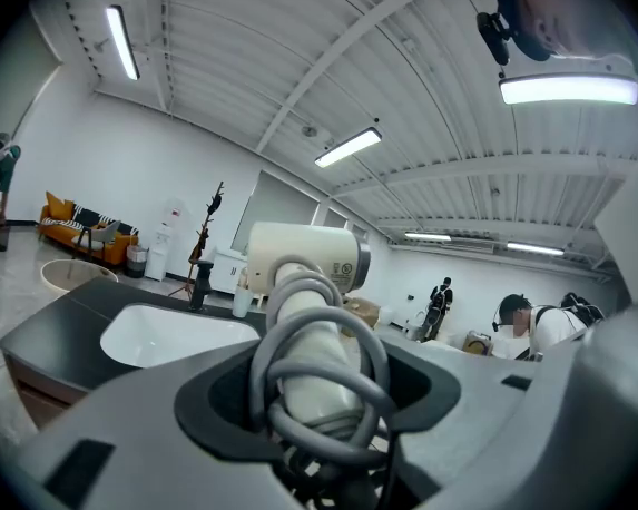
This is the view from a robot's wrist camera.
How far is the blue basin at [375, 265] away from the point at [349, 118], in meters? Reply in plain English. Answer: I don't see a blue basin.
